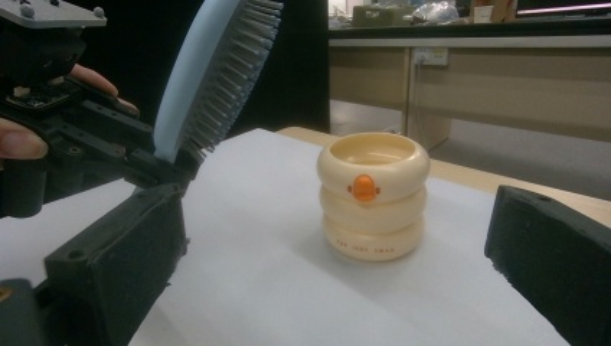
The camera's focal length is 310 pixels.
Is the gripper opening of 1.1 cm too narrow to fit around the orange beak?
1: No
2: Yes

2

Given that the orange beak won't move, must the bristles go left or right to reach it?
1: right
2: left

1

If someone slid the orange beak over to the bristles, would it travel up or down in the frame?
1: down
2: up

2

